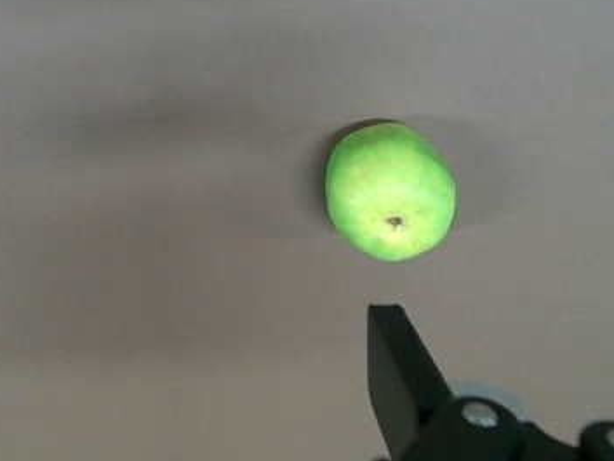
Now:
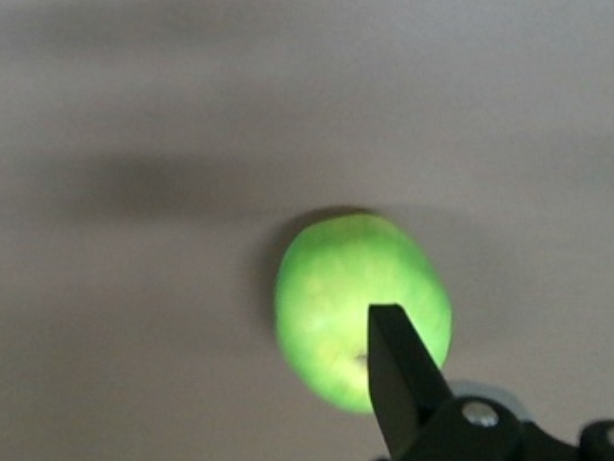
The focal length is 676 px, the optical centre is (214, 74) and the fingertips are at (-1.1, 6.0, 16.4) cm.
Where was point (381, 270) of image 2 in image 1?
[403, 158]
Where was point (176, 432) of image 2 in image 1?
[255, 297]
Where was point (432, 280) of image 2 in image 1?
[441, 166]
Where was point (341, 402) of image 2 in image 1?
[379, 253]
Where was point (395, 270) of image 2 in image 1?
[413, 158]
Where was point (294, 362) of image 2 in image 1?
[344, 227]
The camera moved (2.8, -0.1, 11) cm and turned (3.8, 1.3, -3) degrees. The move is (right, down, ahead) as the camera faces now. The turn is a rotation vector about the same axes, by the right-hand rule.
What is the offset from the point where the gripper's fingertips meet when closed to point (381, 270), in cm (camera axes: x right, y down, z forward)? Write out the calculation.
In image 1: (403, 158)
Lens distortion: small
With the camera's turn undone = (403, 158) rotated by (-3.8, -1.3, 3) degrees = (383, 213)
Parallax in y = 213 - 270 = -57 px
Pixels from centre = 213 - 74 = 139 px
Depth = (focal length * move down - pixels from centre * move ahead) / parallax = (676 * (-0.1) - 139 * 11) / (-57) = (-67.6 - 1529) / (-57) = -1596.6 / (-57) = 28.0 cm
Right of the camera = (x - centre x) * depth / focal length = (381 - 214) * 28.0 / 676 = 6.9 cm
Down from the camera = (y - centre y) * depth / focal length = (270 - 74) * 28.0 / 676 = 8.1 cm
Offset = (right, down, depth) - fingertips = (6.9, 8.1, 28.0) - (-1.1, 6.0, 16.4) = (8.0, 2.1, 11.6) cm
Between the fingers? no
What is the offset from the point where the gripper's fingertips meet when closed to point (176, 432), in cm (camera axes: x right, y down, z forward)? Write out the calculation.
In image 1: (255, 297)
Lens distortion: small
With the camera's turn undone = (255, 297) rotated by (-3.8, -1.3, 3) degrees = (227, 349)
Parallax in y = 349 - 432 = -83 px
Pixels from centre = 349 - 74 = 275 px
Depth = (focal length * move down - pixels from centre * move ahead) / parallax = (676 * (-0.1) - 275 * 11) / (-83) = (-67.6 - 3025) / (-83) = -3092.6 / (-83) = 37.3 cm
Right of the camera ≈ -2.1 cm
Down from the camera ≈ 20.0 cm
Offset = (right, down, depth) - fingertips = (-2.1, 20.0, 37.3) - (-1.1, 6.0, 16.4) = (-1.0, 14.0, 20.9) cm
Between the fingers? no
